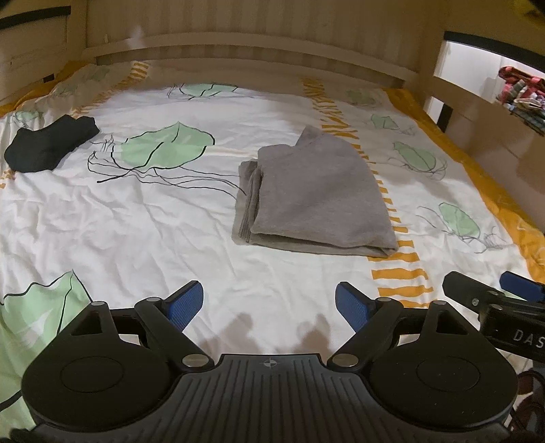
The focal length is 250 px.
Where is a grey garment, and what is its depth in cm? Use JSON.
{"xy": [313, 197], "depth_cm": 32.3}
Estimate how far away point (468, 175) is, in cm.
54.5
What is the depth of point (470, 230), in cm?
39.7
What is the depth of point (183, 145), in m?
0.494
